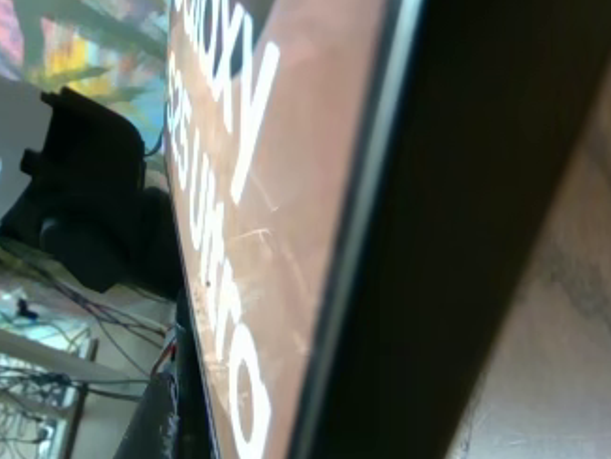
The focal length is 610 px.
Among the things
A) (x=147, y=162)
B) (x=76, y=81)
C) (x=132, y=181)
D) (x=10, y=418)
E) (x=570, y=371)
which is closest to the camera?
(x=570, y=371)

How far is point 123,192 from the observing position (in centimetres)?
32.9

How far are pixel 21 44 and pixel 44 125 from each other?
36.52 inches

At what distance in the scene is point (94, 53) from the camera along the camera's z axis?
42.46 inches

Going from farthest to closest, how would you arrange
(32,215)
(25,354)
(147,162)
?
(25,354), (147,162), (32,215)

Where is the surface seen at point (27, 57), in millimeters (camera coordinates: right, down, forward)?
(-543, -339, 1106)

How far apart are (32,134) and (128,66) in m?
0.874

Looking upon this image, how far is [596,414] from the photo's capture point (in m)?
0.234

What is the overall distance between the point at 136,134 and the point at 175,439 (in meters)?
0.290

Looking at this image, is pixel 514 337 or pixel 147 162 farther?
pixel 147 162

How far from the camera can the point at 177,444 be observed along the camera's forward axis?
7.8 centimetres

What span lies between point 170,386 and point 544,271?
215 millimetres

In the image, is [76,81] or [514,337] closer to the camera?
[514,337]

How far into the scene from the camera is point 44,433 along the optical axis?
94.62 inches

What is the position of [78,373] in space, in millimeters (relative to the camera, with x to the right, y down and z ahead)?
(-659, 421, 1706)

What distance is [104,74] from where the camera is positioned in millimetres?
1131

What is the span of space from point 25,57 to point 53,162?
3.148 ft

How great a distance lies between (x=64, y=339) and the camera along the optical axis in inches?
95.13

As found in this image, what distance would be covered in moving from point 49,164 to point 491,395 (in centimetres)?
22.8

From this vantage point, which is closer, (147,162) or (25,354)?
(147,162)

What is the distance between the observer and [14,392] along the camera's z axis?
2.162m

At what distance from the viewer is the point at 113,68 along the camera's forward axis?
111.2cm

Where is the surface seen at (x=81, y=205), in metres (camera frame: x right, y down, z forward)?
(-0.118, -0.012, 0.308)
